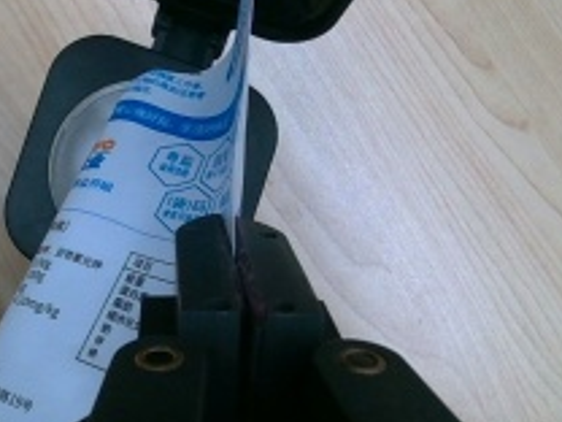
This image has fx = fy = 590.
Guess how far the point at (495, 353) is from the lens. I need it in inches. Estimated at 11.7 inches.
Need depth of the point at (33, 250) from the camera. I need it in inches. Maybe 6.5 inches.
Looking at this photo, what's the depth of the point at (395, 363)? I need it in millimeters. About 76 millimeters.
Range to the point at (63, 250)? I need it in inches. Around 4.5 inches.
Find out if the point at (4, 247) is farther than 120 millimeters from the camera yes
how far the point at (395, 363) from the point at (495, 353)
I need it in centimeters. approx 24.2 centimeters
